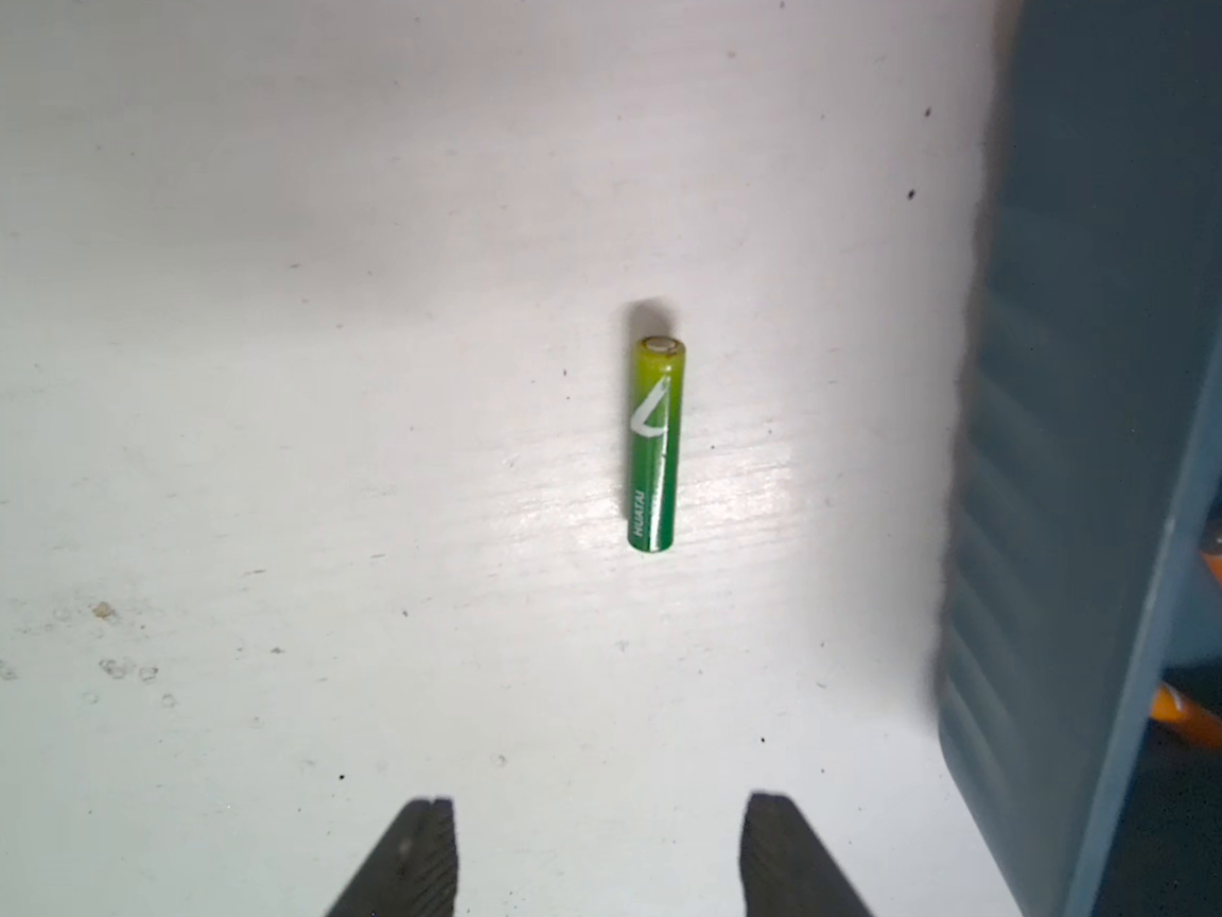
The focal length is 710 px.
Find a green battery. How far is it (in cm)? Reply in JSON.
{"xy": [652, 445], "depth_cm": 14.0}
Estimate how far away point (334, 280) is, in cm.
12.8
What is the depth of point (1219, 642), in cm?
19.8
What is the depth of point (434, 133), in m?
0.120
